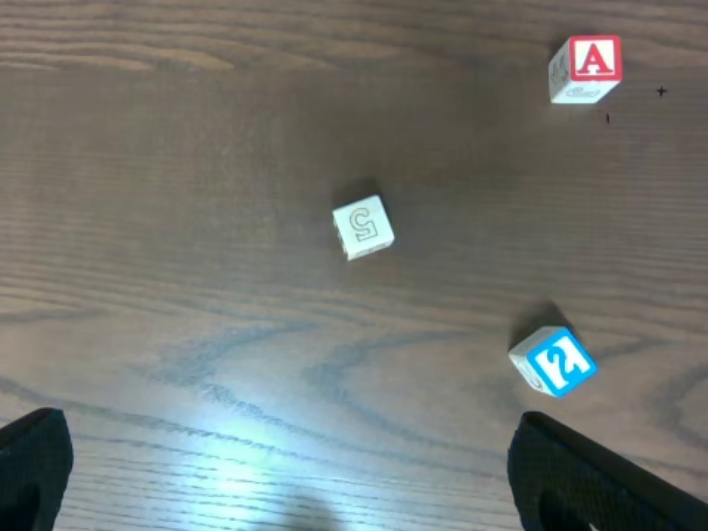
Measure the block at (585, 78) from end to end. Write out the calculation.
Actual size ~ 4.0 cm
Opposite edges: (585, 36), (585, 102)
Size in pixels = 102 - 36 = 66 px
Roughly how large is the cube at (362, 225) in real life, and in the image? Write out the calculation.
Actual size ~ 3.2 cm
Opposite edges: (354, 202), (371, 251)
Size in pixels = sqrt((371 - 354)**2 + (251 - 202)**2) = 52 px
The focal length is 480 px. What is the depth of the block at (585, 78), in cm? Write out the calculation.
Depth = focal length * actual size / size in pixels = 480 * 4.0 / 66 = 29.1 cm
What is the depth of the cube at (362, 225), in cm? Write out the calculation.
Depth = focal length * actual size / size in pixels = 480 * 3.2 / 52 = 29.5 cm
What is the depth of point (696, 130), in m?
0.31
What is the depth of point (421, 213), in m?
0.32
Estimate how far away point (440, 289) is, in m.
0.31
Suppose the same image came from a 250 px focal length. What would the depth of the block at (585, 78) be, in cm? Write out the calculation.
Depth = focal length * actual size / size in pixels = 250 * 4.0 / 66 = 15.2 cm
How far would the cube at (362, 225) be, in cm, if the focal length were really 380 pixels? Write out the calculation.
Depth = focal length * actual size / size in pixels = 380 * 3.2 / 52 = 23.4 cm
